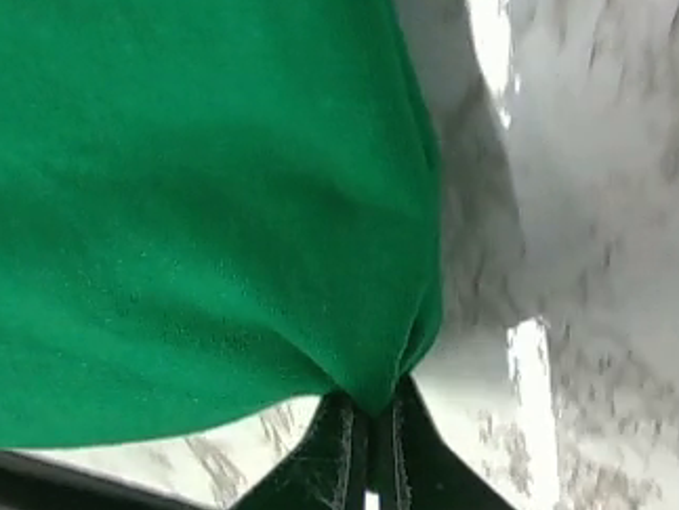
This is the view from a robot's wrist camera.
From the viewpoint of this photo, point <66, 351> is 18.5 cm away.
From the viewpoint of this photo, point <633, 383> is 13.3 cm away.
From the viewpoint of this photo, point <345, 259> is 13.3 cm away.
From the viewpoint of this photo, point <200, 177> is 14.1 cm away.
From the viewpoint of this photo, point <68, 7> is 13.2 cm away.
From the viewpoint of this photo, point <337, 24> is 11.3 cm away.
